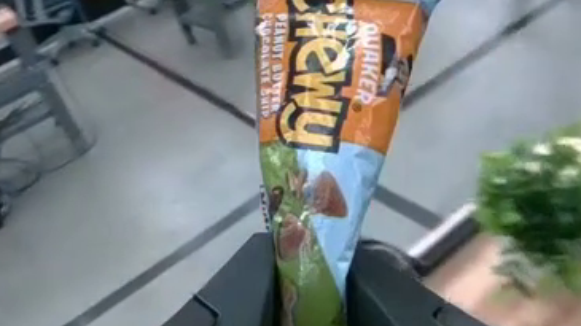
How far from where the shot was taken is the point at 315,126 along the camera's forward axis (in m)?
0.093

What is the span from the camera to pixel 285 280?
0.286ft

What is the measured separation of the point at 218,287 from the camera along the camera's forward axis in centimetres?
7.8

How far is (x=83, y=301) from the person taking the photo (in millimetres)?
2029

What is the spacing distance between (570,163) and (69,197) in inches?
103.85

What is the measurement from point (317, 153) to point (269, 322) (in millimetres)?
31

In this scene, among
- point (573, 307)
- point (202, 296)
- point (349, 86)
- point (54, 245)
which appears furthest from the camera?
point (54, 245)

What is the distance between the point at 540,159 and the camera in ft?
1.717

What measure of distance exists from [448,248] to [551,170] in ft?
0.536

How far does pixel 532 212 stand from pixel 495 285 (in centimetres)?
11.6

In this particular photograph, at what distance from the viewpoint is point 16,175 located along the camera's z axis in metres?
3.027

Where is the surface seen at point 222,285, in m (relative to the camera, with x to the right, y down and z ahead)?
(-0.011, 0.019, 0.079)

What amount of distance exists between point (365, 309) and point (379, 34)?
0.165ft

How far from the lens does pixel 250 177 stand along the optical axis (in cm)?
241.3

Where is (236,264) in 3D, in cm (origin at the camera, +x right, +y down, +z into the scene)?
(-0.9, 1.7, 8.8)

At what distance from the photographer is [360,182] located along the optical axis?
9.1cm

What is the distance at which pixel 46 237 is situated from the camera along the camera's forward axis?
246.3cm

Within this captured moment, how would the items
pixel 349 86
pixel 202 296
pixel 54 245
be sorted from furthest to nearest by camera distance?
pixel 54 245
pixel 349 86
pixel 202 296

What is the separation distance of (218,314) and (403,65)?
5.7 cm

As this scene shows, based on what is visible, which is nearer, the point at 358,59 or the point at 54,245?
the point at 358,59

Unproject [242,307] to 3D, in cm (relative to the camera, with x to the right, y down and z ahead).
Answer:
(-0.7, 2.0, 7.1)

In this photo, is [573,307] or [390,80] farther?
[573,307]

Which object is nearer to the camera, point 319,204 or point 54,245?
point 319,204
